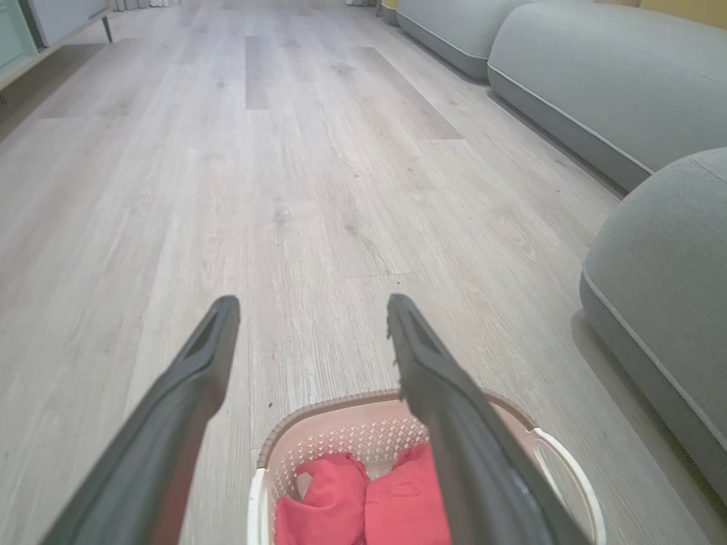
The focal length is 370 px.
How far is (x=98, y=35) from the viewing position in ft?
6.858

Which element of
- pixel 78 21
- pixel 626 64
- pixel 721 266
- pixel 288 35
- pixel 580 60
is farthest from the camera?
pixel 288 35

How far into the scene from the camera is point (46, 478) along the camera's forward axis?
1.486 ft

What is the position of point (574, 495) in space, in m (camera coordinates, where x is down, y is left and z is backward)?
(0.209, -0.196, -0.364)

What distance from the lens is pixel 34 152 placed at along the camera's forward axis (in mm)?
1042

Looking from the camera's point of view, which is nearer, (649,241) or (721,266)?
(721,266)

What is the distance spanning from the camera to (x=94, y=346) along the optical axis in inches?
23.63

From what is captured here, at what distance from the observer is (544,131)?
1423 mm

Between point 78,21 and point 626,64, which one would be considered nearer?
point 626,64

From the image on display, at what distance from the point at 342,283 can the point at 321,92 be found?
1.149 meters

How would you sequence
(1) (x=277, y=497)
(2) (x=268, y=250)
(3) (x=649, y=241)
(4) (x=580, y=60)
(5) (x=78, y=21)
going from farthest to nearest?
(5) (x=78, y=21) > (4) (x=580, y=60) > (2) (x=268, y=250) > (3) (x=649, y=241) > (1) (x=277, y=497)

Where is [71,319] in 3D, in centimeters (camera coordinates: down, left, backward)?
(8.9, 54.7, -63.4)

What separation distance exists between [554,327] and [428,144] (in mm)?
774

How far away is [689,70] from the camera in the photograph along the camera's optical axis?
2.920ft

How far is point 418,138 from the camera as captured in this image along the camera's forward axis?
1.305 meters

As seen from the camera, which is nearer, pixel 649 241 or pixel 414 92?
pixel 649 241

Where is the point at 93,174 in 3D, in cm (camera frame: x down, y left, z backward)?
(-28.5, 78.3, -97.9)

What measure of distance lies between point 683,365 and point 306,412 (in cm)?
49.3

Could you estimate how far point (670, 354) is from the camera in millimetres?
529

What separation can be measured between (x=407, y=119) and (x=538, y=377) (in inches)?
42.82

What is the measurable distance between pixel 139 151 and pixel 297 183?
0.543 meters

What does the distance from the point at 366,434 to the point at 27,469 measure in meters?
0.472

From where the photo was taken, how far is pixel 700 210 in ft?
1.613
